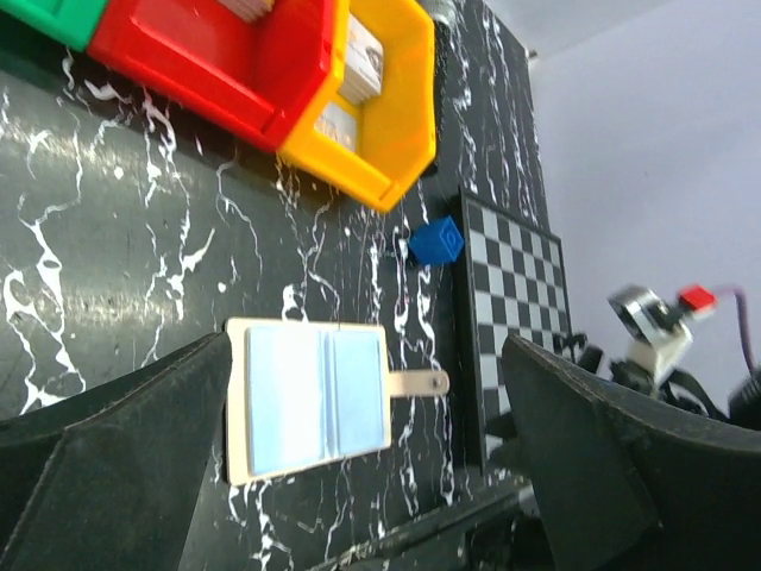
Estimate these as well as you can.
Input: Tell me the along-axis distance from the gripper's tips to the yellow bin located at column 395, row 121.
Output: 11.7 in or so.
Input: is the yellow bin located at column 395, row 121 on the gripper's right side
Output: Yes
